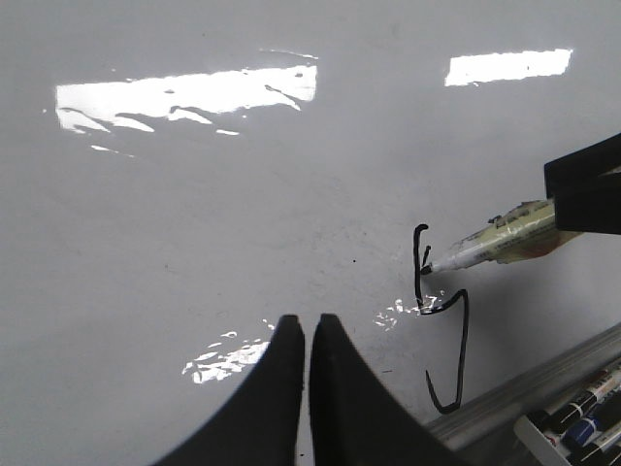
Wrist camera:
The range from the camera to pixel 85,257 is 8in.
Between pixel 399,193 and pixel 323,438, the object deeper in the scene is pixel 399,193.
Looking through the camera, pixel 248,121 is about 10in away.
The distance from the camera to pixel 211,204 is 10in.
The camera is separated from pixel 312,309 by 10in.
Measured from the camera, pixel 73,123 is 9in away.
